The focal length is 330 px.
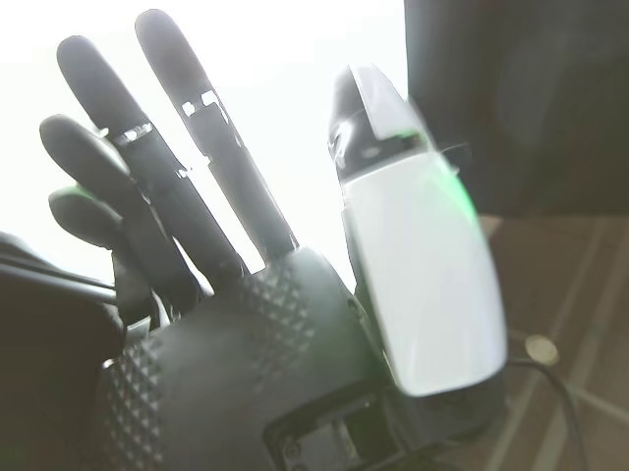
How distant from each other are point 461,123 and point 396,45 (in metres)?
0.24

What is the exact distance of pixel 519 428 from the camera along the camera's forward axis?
1.80 m

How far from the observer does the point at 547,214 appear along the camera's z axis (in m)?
0.93

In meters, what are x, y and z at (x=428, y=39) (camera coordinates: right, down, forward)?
(0.157, -0.351, 0.496)

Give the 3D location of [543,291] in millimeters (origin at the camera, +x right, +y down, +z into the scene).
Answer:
(1458, 186, 2159)

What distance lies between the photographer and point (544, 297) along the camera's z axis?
84.26 inches

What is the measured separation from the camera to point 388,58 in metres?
0.47

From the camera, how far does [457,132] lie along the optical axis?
0.66 m

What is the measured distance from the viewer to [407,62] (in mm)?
515

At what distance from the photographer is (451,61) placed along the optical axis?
533mm

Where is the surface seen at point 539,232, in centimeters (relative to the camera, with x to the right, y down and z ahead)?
(156.3, -23.9, 236.0)

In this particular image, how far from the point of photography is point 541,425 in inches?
69.51

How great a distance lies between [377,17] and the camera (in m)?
0.42
